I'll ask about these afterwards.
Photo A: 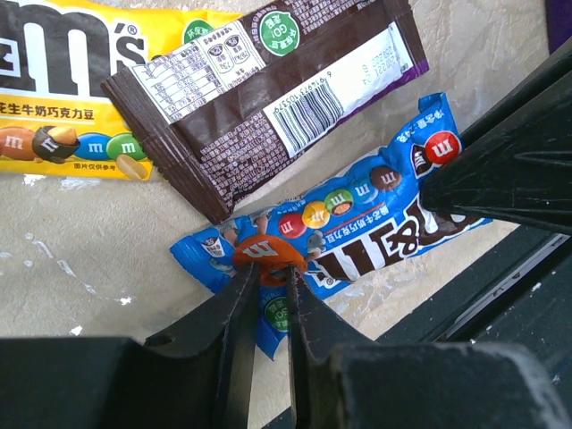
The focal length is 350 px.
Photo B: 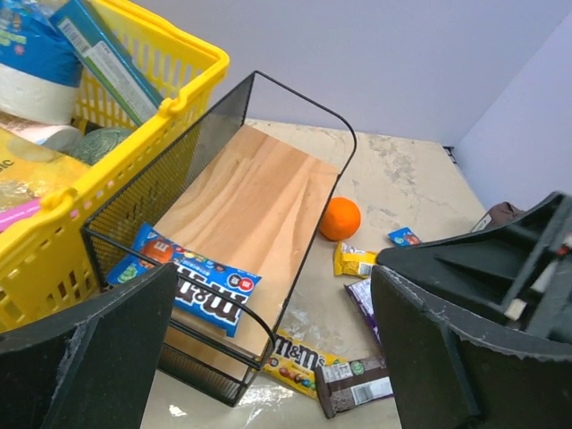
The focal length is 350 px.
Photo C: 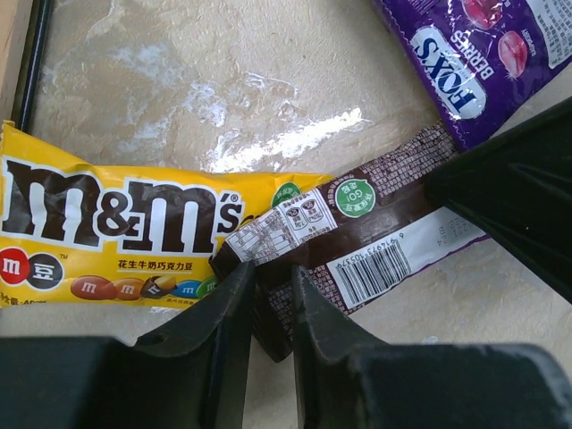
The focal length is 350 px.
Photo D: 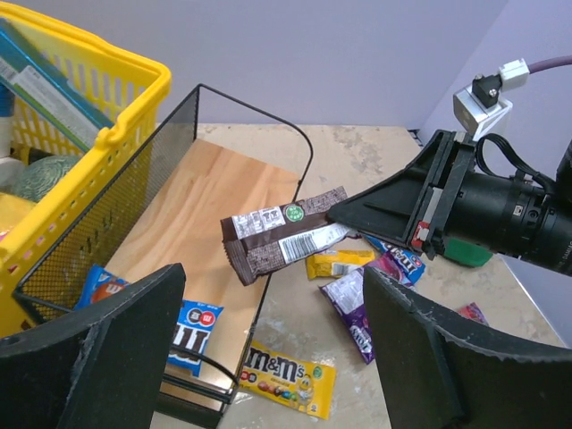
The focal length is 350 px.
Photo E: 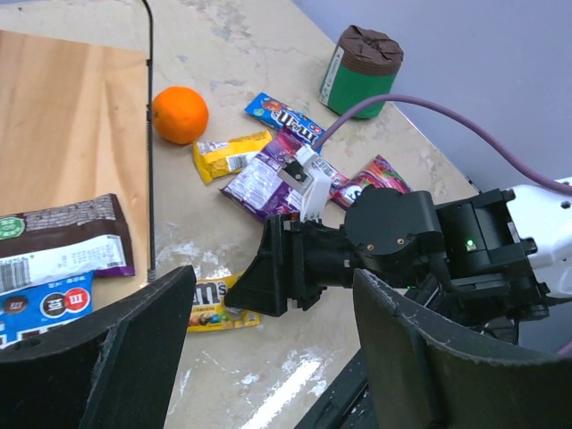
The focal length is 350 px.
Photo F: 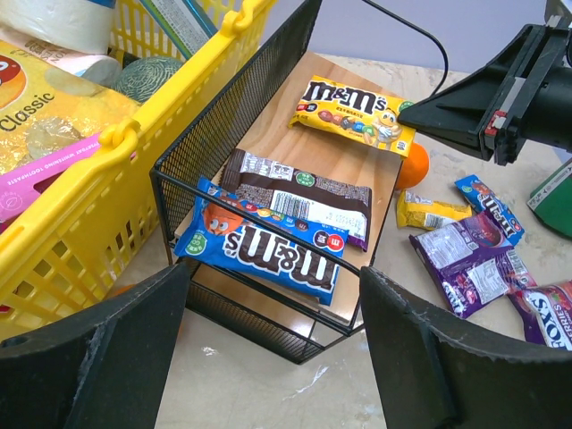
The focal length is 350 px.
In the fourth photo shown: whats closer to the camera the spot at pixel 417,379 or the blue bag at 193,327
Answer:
Going with the spot at pixel 417,379.
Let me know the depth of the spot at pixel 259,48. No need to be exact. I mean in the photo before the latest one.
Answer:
Maybe 66 cm.
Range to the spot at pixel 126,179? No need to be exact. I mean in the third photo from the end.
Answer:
32 cm from the camera.
